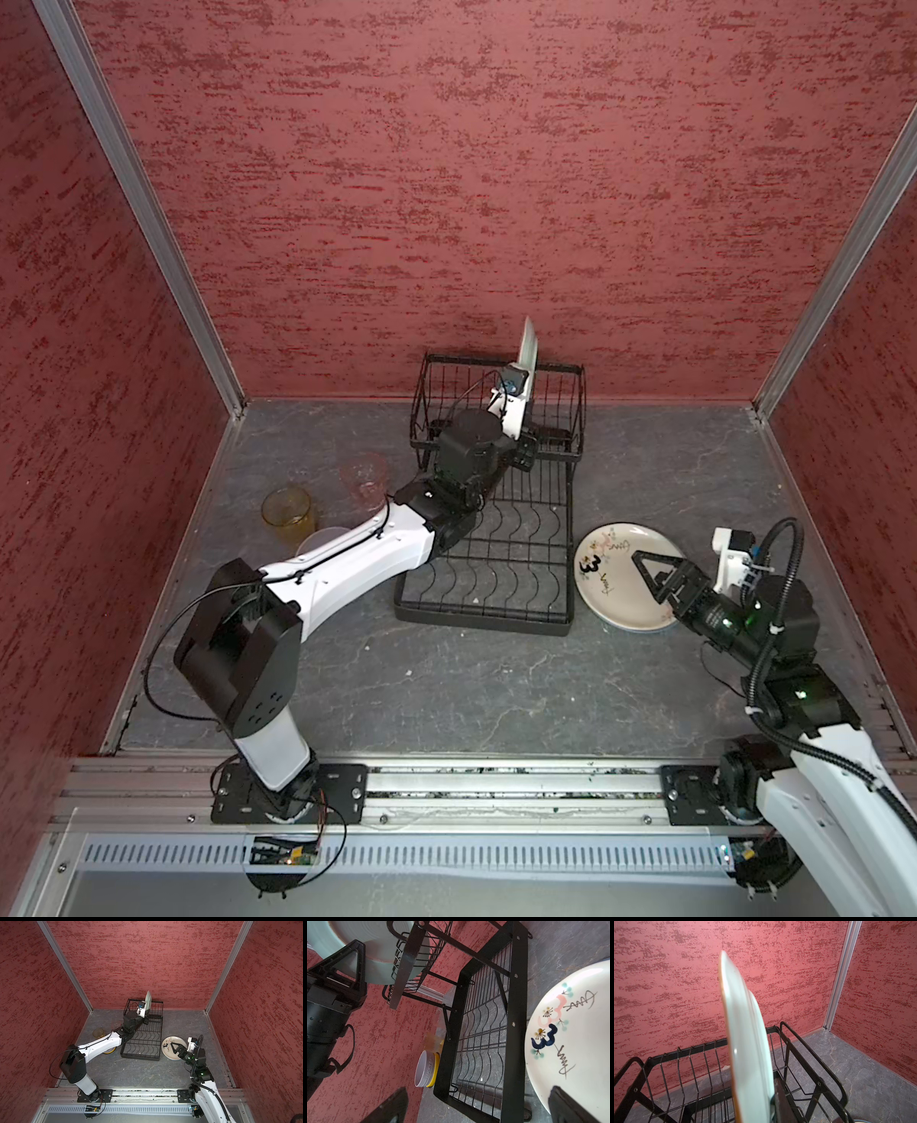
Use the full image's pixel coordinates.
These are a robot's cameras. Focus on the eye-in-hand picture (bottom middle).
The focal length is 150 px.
Query: How far is the stacked bowls at [426, 1068] displaced sideways from the gripper fingers?
Result: Left: 0.156 m
Query: After going 0.63 m forward, am I still short of the stacked bowls at [426, 1068]?
Result: Nope
